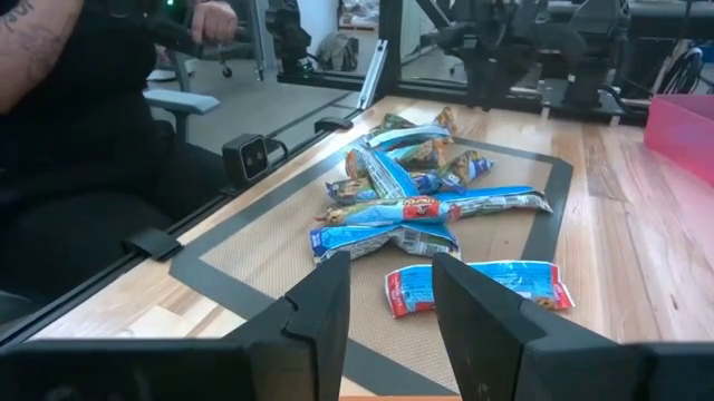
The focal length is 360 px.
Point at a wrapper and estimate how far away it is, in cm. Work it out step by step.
Position in the image: (425, 240)
Edge pixels: (311, 245), (455, 239)
Apparent span = sqrt((455 - 311)^2 + (245 - 239)^2) = 144 px
Real span: about 12.4 cm
Distance = focal length * real span / apparent span = 360 * 12.4 / 144 = 31.0 cm
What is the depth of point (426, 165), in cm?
45.7
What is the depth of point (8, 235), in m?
0.399
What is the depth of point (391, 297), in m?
0.267
